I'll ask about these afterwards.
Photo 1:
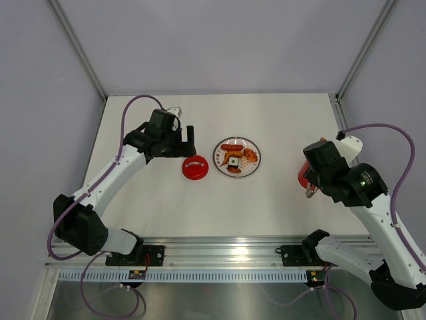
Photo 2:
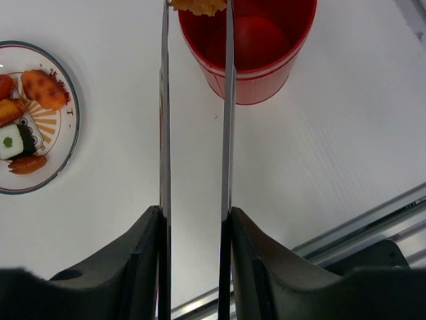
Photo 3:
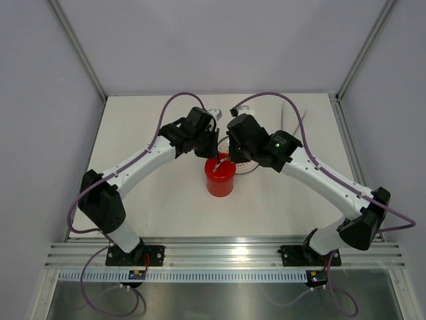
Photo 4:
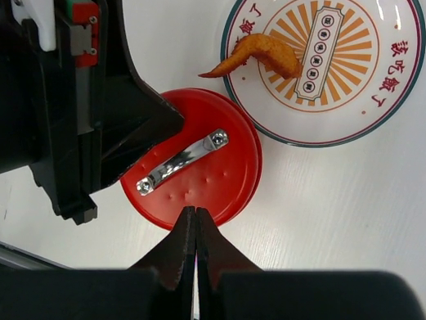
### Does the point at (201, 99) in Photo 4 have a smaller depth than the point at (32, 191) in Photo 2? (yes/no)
yes

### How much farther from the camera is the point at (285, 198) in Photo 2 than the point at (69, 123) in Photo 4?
279mm

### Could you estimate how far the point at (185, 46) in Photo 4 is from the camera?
around 381mm

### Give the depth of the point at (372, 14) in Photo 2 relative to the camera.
around 377mm

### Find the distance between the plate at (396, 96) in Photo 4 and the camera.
around 328mm

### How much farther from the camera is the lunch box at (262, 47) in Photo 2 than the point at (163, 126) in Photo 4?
191mm

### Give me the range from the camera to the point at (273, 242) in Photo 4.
around 376mm

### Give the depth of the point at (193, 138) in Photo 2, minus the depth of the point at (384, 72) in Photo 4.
65mm

